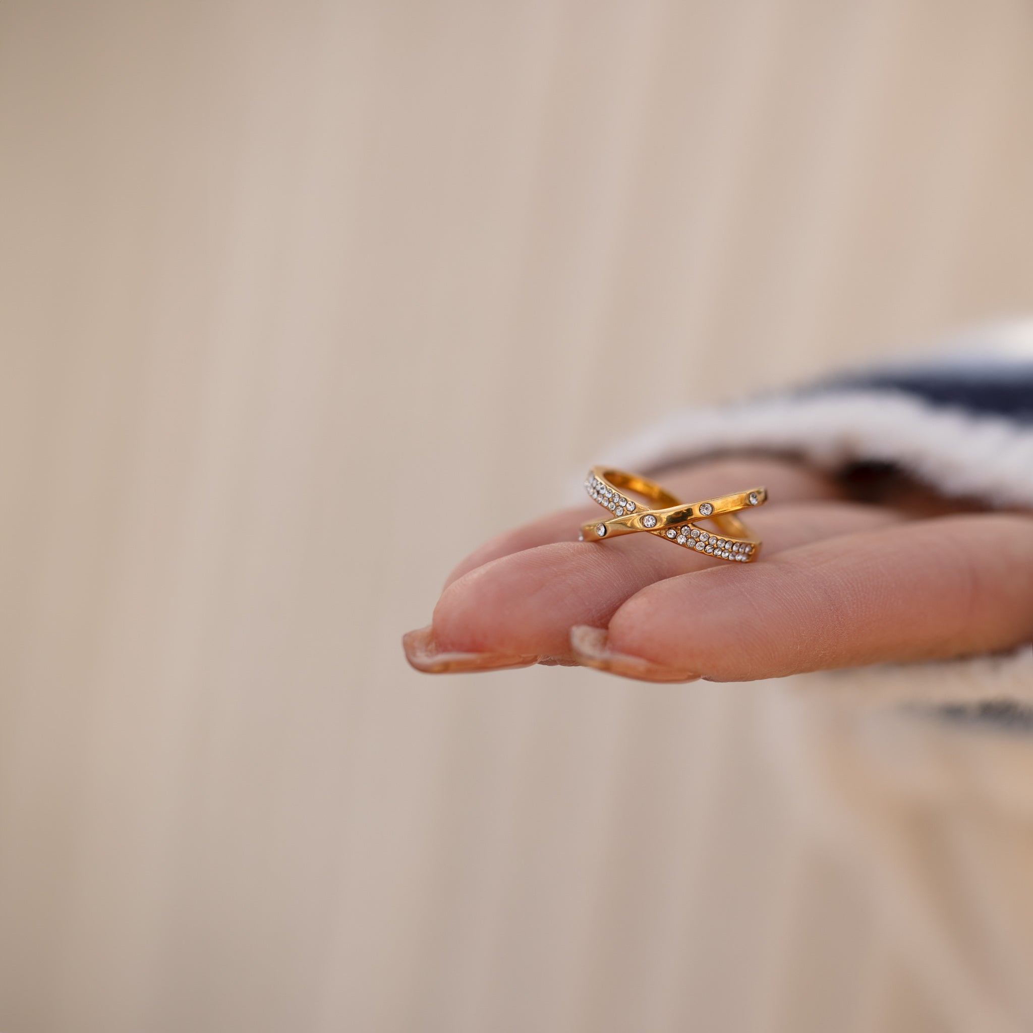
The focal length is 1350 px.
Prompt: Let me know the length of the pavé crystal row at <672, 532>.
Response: 0.8 in

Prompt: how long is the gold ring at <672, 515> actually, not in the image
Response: 0.8 in

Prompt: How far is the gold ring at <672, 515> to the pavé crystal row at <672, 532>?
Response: 0.1 in

